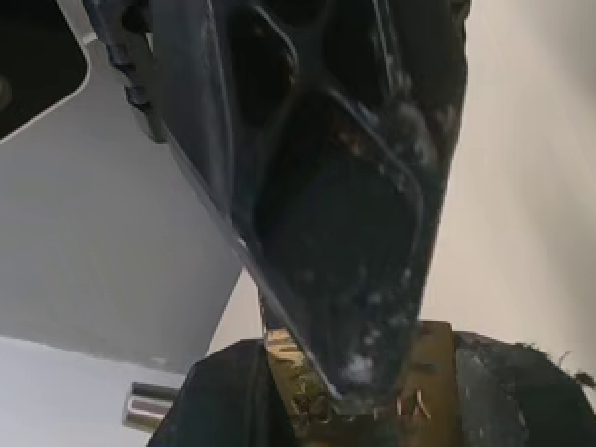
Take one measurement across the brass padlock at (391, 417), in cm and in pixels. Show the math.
Physical size: about 1.9 cm
Opposite edges: (289, 422), (458, 414)
Size in pixels = sqrt((458 - 289)^2 + (422 - 414)^2) = 169 px
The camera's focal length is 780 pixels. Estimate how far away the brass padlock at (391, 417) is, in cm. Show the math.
Distance from the camera = focal length * physical size / size in pixels = 780 * 1.9 / 169 = 8.8 cm
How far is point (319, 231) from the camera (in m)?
0.07
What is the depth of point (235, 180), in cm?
6.8
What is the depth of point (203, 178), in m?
0.07
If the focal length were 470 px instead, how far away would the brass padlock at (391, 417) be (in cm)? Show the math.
Distance from the camera = focal length * physical size / size in pixels = 470 * 1.9 / 169 = 5.3 cm
